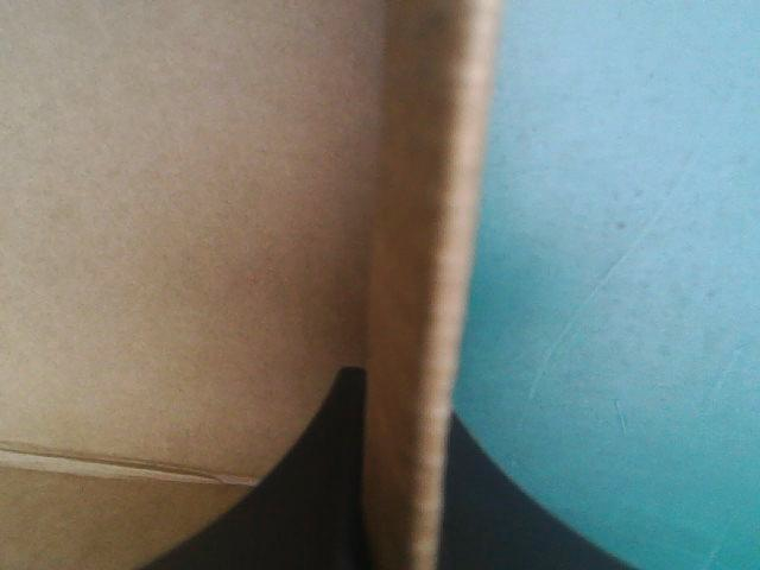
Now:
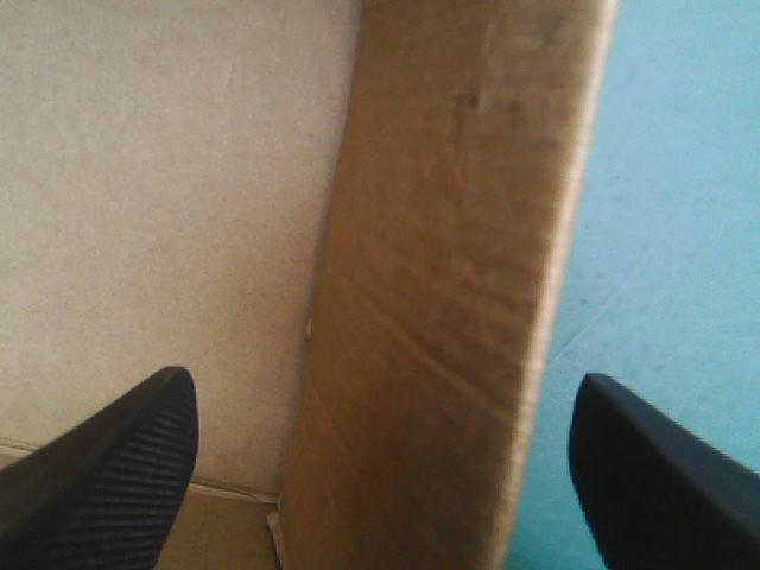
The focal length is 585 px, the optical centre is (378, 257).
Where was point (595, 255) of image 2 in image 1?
[630, 170]
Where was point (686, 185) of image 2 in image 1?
[733, 76]
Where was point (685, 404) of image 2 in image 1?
[747, 330]
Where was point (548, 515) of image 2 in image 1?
[597, 466]
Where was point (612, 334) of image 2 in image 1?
[656, 258]
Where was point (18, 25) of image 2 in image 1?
out of view
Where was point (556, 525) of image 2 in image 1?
[607, 475]
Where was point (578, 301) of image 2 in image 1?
[615, 224]
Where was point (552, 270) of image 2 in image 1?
moved
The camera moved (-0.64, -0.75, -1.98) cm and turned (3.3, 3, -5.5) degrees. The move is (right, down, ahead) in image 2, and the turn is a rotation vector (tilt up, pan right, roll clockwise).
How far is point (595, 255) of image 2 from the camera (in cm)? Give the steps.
Same point in image 1: (630, 170)
Lens distortion: small
Corrected for the turn = (630, 170) rotated by (-3.3, -3, 5.5) degrees = (599, 228)
Shift in y = 228 − 255 = -27 px
Pixels from centre = 228 − 257 = -29 px
Depth = (focal length × move down − pixels from centre × move ahead) / shift = (585 × (-0.75) − (-29) × (-1.98)) / (-27) = (-438.75 − 57.42) / (-27) = -496.17 / (-27) = 18.4 cm
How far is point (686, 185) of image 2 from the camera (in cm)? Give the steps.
Same point in image 1: (733, 76)
Lens distortion: small
Corrected for the turn = (733, 76) rotated by (-3.3, -3, 5.5) degrees = (701, 149)
Shift in y = 149 − 185 = -36 px
Pixels from centre = 149 − 257 = -108 px
Depth = (focal length × move down − pixels from centre × move ahead) / shift = (585 × (-0.75) − (-108) × (-1.98)) / (-36) = (-438.75 − 213.84) / (-36) = -652.59 / (-36) = 18.1 cm
